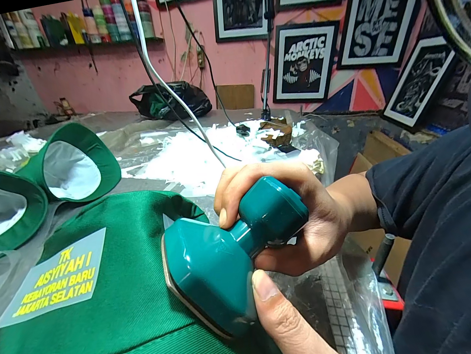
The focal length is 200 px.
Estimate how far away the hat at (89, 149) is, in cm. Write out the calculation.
Opposite edges: (102, 141), (48, 198)
True size ≈ 19.2 cm
Size in pixels = sqrt((102 - 48)^2 + (198 - 141)^2) = 79 px
Depth = focal length * true size / size in pixels = 200 * 19.2 / 79 = 48.6 cm
